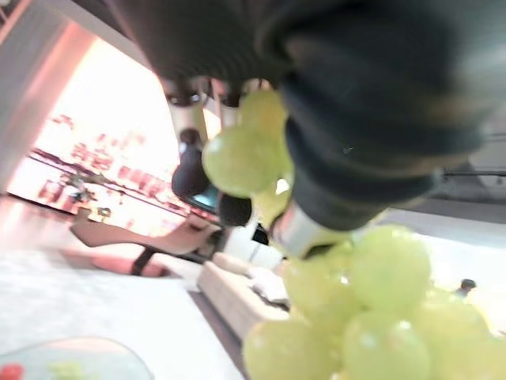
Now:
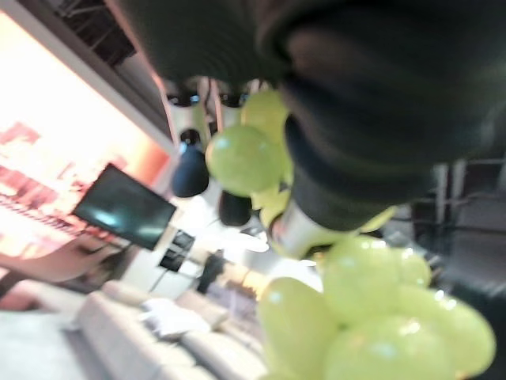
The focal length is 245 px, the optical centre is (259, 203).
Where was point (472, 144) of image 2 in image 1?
on the gripper
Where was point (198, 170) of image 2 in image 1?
on the gripper
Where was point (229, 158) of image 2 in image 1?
moved
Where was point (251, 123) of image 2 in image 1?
moved
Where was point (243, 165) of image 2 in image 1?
moved
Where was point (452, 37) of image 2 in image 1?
on the gripper
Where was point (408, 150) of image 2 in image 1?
on the gripper
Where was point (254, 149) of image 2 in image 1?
moved
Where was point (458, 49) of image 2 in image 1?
on the gripper
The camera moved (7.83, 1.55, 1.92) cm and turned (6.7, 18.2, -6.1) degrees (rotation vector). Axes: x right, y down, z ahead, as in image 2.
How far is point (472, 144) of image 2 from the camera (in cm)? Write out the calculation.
Same point in image 1: it moves with the camera, so can't triangulate
Depth ≈ 4.6 cm
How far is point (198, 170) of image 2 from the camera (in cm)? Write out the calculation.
Same point in image 1: it moves with the camera, so can't triangulate
Depth ≈ 12.3 cm
